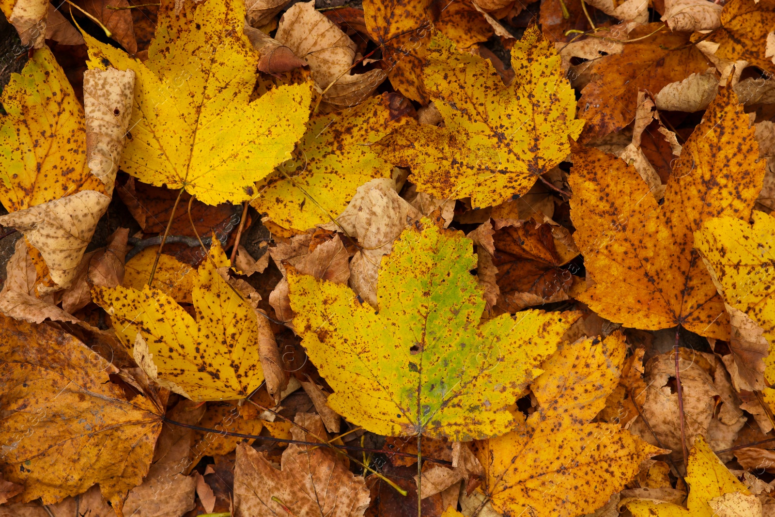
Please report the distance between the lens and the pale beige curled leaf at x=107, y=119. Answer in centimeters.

around 34.5 cm

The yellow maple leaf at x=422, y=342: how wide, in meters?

around 0.106 m

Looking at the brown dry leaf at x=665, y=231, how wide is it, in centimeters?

around 9.6 cm

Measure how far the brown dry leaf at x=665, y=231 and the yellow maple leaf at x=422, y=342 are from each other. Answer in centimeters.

around 12.1 cm

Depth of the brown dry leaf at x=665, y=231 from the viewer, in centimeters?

around 34.3 cm

